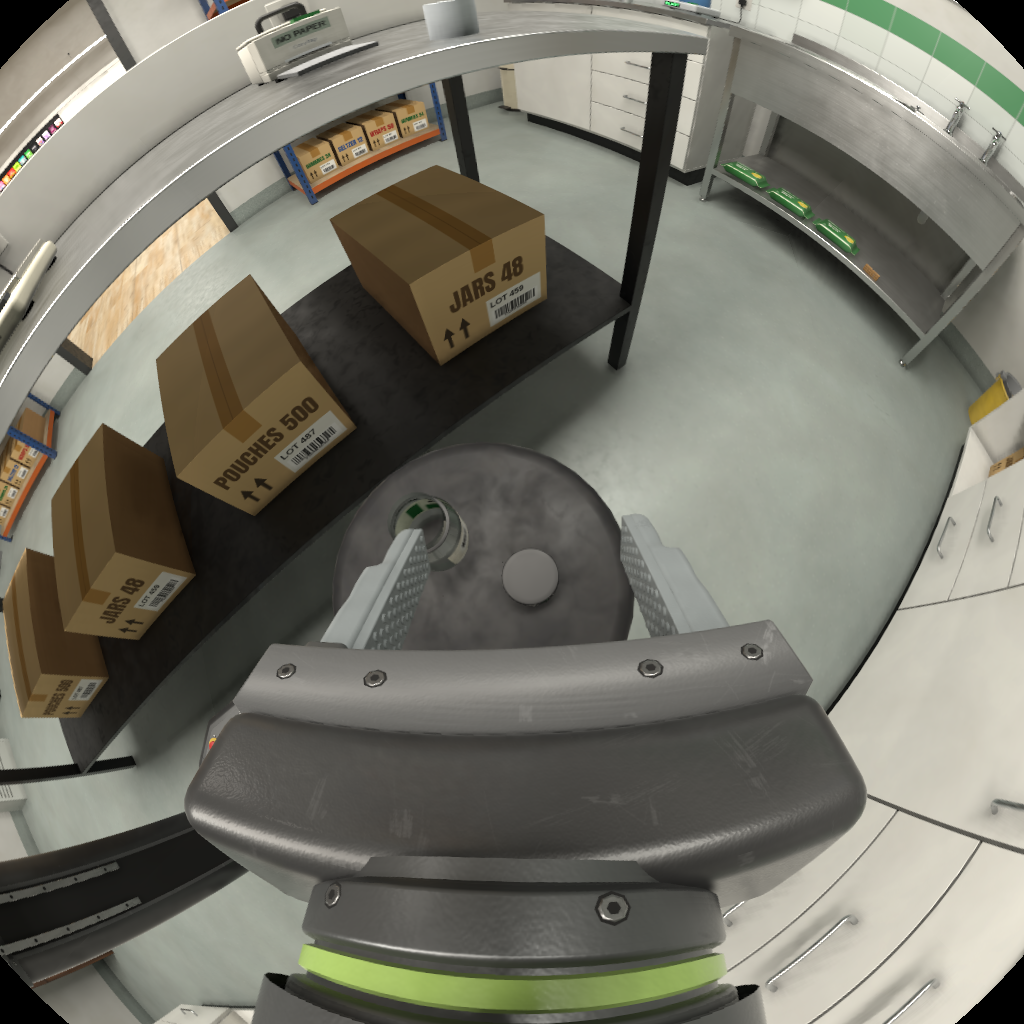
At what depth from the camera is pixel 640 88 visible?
103.8 cm

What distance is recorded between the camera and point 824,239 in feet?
3.30

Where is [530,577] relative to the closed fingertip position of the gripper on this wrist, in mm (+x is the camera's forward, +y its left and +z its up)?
(216, -13, -49)

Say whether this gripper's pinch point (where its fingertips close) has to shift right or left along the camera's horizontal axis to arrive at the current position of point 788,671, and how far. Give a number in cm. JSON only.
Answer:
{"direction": "right", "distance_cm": 4.6}

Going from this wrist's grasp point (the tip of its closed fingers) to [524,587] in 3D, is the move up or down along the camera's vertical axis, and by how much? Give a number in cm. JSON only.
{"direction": "down", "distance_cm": 5.8}

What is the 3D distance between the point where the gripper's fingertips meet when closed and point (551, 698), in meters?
0.10

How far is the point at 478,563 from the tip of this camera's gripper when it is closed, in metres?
0.24

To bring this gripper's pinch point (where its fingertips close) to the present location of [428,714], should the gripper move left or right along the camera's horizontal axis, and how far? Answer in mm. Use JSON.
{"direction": "left", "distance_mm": 18}

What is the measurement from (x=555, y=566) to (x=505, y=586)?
0.05 metres

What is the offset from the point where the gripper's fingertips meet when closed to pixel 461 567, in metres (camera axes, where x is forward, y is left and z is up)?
(0.239, 0.055, -0.043)

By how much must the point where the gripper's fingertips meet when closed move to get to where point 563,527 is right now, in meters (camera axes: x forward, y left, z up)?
(0.243, -0.047, -0.003)

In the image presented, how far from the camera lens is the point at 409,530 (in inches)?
6.26

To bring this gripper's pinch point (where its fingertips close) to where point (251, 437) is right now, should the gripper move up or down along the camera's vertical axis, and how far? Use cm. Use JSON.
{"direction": "up", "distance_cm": 14.4}

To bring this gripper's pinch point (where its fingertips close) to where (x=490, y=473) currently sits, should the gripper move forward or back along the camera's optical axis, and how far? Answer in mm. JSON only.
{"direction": "forward", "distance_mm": 266}

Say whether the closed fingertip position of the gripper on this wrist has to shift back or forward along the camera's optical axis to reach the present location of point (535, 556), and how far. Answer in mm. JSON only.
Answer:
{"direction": "forward", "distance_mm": 221}

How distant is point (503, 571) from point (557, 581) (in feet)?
0.17

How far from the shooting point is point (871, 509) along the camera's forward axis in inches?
35.79

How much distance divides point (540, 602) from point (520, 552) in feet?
0.17

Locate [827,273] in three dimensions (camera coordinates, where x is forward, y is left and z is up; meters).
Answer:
(1.197, -1.389, 1.050)

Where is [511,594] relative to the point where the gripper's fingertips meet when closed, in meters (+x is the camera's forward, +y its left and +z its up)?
(0.213, 0.005, -0.064)
